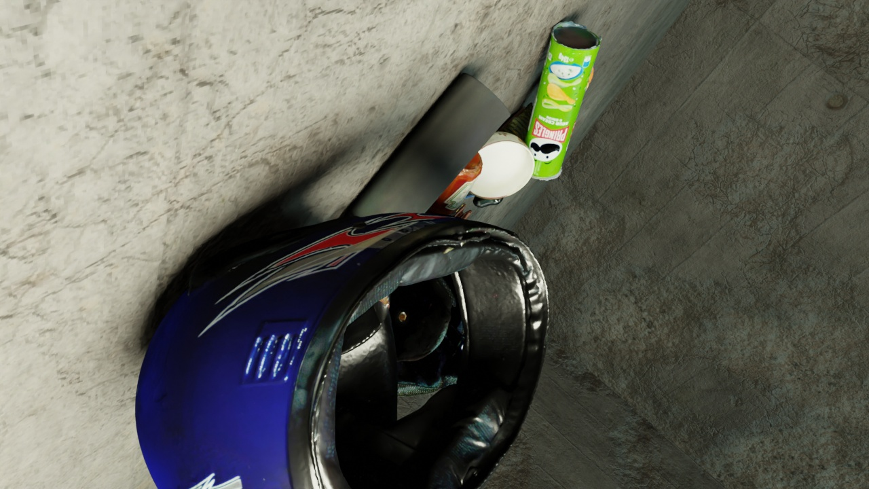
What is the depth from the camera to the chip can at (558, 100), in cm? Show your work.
Opposite edges: (579, 24), (541, 180)
Actual span across the line of sight ≈ 24.0 cm
Span in the image = √((579 − 541)² + (180 − 24)²) = 161 px
Focal length ≈ 620 px
Distance = focal length × actual span ÷ span in the image = 620 × 24.0 ÷ 161 = 92.4 cm
